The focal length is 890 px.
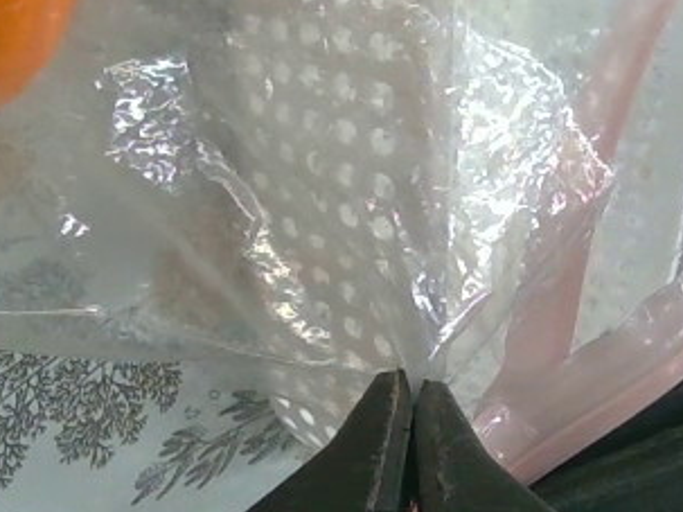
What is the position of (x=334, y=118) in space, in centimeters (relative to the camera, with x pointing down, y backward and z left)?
(-3.4, -22.5, 0.1)

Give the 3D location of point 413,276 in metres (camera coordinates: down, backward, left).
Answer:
(0.005, -0.221, -0.018)

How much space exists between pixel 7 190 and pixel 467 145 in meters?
0.109

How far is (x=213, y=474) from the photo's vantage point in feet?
0.998

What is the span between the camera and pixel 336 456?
105 millimetres

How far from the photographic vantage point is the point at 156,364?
0.270 metres

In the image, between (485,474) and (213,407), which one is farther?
(213,407)

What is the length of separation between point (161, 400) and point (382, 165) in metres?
0.110

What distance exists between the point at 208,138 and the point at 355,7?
0.072 m

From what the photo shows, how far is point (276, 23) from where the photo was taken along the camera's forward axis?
0.761 ft

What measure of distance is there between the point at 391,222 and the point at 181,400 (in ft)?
0.340

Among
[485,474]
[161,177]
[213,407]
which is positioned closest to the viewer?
[485,474]

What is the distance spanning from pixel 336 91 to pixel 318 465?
136mm

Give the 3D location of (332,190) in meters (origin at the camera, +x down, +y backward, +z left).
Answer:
(-0.017, -0.234, 0.002)

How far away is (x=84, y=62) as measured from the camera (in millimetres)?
226

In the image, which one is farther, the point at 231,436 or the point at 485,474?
the point at 231,436

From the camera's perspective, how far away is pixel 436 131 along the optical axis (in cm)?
20.3

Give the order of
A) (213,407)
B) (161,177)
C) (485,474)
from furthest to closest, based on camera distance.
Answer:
1. (213,407)
2. (161,177)
3. (485,474)

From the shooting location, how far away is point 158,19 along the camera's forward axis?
0.795 feet

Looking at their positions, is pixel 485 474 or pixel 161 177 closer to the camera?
pixel 485 474

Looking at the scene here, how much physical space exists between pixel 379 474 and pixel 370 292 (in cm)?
13.8

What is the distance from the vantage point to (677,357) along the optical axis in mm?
171

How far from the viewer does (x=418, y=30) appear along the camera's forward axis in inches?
7.77
